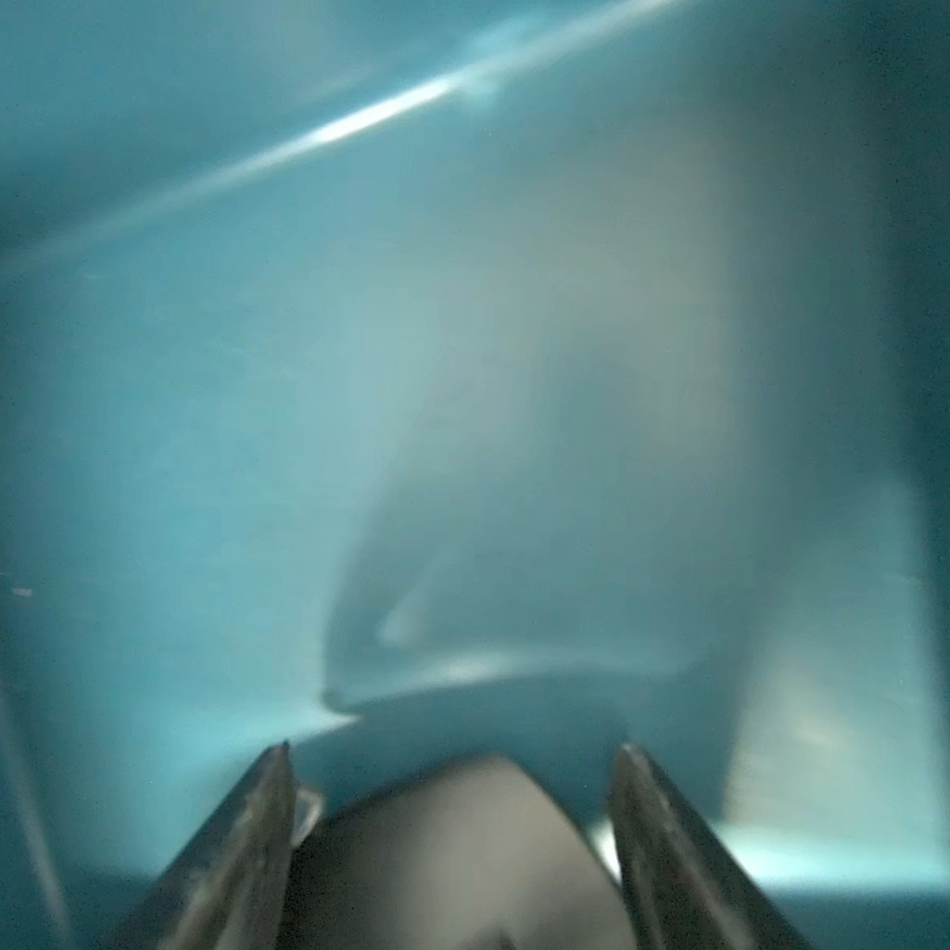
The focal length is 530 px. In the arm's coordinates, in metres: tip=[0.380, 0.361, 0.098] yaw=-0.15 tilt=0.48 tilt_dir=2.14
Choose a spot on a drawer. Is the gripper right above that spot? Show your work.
Drawer: pixel (150, 494)
Spot straight below the gripper: (506, 711)
Gap right in the image ~ -0.072 m
Gap up in the image ~ 0.045 m
Image right, in the arm's axes = (cos(yaw), sin(yaw)) = (cos(-0.15), sin(-0.15)) = (0.989, -0.149)
Image up, in the arm's axes = (-sin(yaw), cos(yaw)) = (0.149, 0.989)
Move = gap right * image right + gap up * image up = -0.072 * (0.989, -0.149) + 0.045 * (0.149, 0.989) = (-0.065, 0.055) m
Target = tip + move = (0.380, 0.361) + (-0.065, 0.055) = (0.315, 0.416) m
Distance to move = sqrt((-0.065)**2 + 0.055**2) = 0.085 m
Lined up (within 0.02 m)? 0.085 >= 0.02, so no
